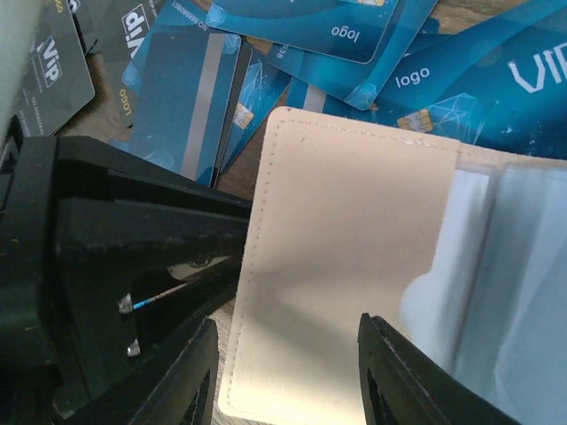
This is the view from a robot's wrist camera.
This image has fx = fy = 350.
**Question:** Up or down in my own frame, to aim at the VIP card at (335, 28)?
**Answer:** Up

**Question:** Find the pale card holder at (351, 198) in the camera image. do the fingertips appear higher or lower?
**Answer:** Lower

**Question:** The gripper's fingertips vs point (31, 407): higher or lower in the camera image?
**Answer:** Higher

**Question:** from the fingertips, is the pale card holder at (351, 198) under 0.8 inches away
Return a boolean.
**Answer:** False

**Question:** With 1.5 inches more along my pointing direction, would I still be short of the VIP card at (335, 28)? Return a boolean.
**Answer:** True

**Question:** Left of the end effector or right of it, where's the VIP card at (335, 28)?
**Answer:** Right

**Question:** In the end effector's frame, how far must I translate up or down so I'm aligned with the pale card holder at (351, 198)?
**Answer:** Up by 1.2 inches

